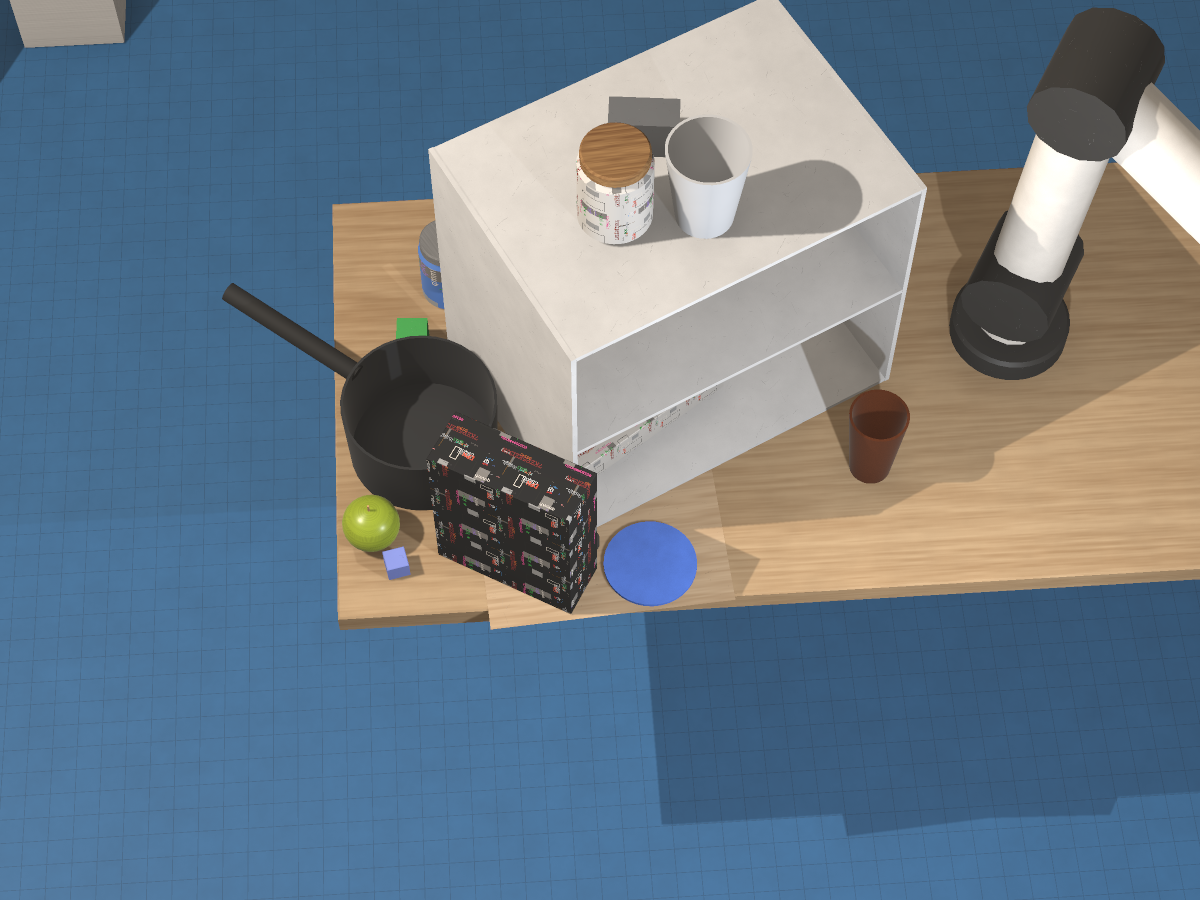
The 3D distance between the pot at (392,400) and the spot at pixel (398,885) comes to 0.7 metres.
From the lens, the cube at (396,563) is about 2.6 metres away.
Checking the jar at (615,183) against the cup at (875,434), the one with less depth is the jar.
